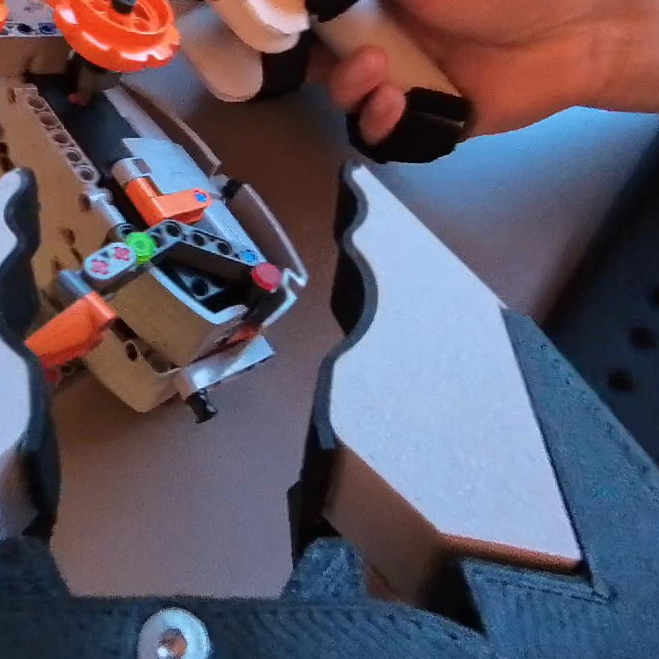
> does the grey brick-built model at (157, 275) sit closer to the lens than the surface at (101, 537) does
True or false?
true
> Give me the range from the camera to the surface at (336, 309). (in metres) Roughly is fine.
0.11
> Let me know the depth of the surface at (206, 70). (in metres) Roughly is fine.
0.21
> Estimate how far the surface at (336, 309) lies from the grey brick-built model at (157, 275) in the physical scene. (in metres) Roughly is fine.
0.06
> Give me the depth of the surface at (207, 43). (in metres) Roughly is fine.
0.21
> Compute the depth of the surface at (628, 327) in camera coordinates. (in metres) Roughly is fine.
0.27
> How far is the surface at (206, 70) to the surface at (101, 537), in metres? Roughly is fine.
0.17
